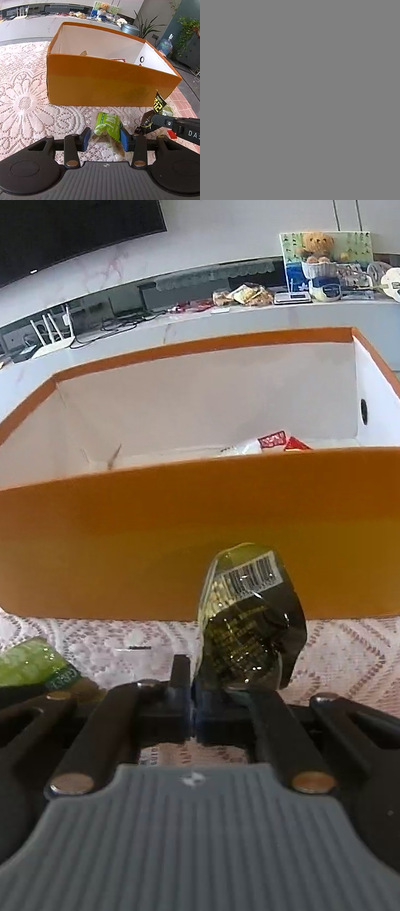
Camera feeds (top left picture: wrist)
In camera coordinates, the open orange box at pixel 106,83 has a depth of 20 cm.
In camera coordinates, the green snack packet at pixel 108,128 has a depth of 13 cm.
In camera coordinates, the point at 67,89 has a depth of 19 cm.
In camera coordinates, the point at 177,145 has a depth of 7 cm.
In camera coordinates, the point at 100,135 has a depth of 13 cm.
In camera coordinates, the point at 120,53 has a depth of 38 cm.
